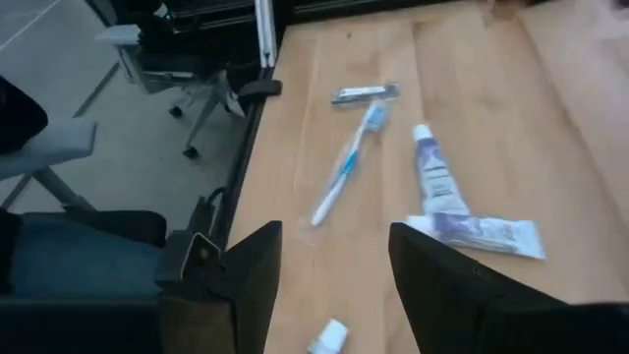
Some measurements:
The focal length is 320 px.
If I'm looking through this camera, how far away is the razor located at (366, 93)? -> 38.4 cm.
Compute the depth of pixel (69, 23) in camera coordinates. -> 289.9 cm.
Find the depth of the blue toothbrush located at (343, 172). -> 32.5 cm.
Between the blue toothbrush located at (343, 172) and pixel (291, 298), what's the distance? -> 13.1 cm.
